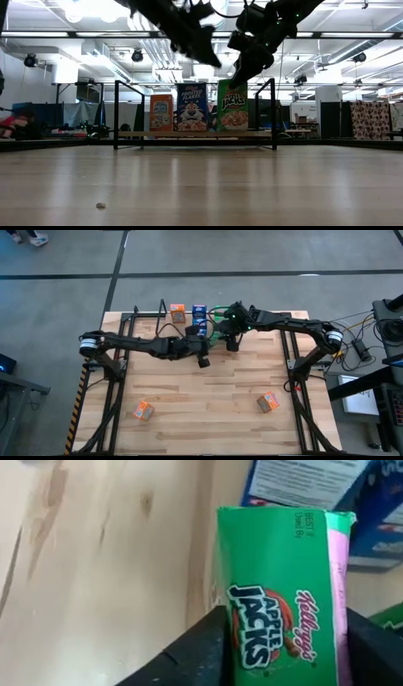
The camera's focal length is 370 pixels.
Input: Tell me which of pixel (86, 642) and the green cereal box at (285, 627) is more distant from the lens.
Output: pixel (86, 642)
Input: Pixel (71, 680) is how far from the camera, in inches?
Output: 9.7
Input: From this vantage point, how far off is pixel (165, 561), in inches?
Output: 10.7
